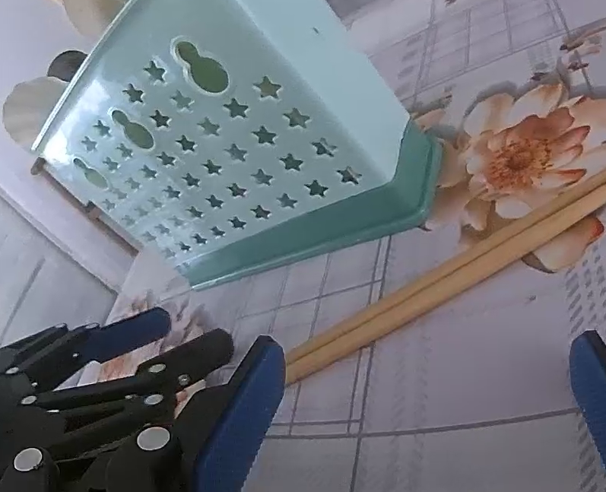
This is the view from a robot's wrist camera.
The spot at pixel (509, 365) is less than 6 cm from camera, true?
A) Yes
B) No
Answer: B) No
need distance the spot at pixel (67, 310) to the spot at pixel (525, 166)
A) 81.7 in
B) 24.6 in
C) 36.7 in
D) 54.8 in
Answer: A) 81.7 in
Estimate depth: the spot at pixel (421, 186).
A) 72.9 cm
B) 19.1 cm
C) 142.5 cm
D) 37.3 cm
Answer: B) 19.1 cm
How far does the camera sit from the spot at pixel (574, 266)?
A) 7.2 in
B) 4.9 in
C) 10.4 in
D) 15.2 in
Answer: B) 4.9 in
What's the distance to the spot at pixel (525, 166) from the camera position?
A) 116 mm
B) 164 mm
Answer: B) 164 mm
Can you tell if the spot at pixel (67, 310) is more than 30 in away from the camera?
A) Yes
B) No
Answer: A) Yes
